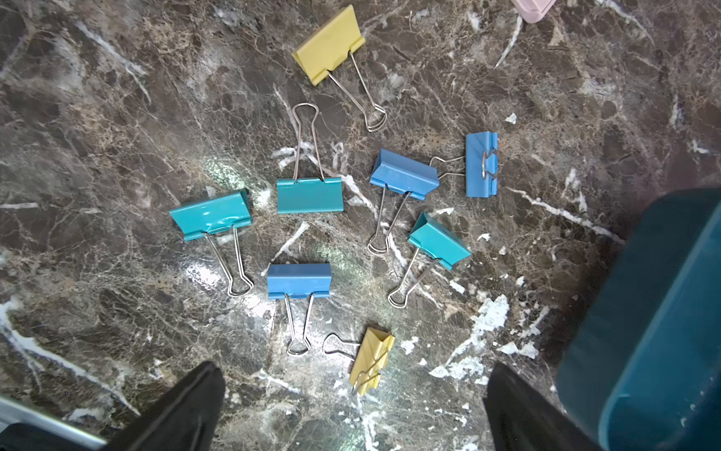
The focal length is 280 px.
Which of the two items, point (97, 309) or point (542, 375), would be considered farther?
point (542, 375)

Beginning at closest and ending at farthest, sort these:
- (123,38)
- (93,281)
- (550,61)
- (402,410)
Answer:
(123,38), (93,281), (550,61), (402,410)

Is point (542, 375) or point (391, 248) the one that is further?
point (542, 375)

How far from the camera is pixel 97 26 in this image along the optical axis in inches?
6.99

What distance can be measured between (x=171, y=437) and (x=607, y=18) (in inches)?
15.37

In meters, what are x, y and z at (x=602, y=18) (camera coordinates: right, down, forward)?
(0.215, -0.172, 0.249)

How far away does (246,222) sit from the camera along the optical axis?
207mm

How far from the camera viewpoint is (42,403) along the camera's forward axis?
0.693 feet

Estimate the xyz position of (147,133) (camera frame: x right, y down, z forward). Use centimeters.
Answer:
(-15.5, -6.2, 19.4)

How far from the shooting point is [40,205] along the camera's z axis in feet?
0.618

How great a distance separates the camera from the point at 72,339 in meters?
0.208

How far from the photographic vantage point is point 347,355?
256mm

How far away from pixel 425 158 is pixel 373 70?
8.0cm

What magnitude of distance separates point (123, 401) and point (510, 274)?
0.358 m

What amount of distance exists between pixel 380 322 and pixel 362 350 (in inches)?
1.08

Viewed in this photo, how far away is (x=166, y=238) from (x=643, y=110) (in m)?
0.443

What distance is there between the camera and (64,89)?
7.08 inches

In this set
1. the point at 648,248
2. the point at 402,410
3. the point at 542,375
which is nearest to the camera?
the point at 648,248

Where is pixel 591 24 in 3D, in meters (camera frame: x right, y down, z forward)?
(0.203, -0.166, 0.247)

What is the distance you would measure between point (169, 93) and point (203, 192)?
69mm

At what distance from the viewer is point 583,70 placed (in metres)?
0.253

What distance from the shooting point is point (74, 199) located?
0.192 m

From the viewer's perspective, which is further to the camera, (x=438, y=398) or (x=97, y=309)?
(x=438, y=398)
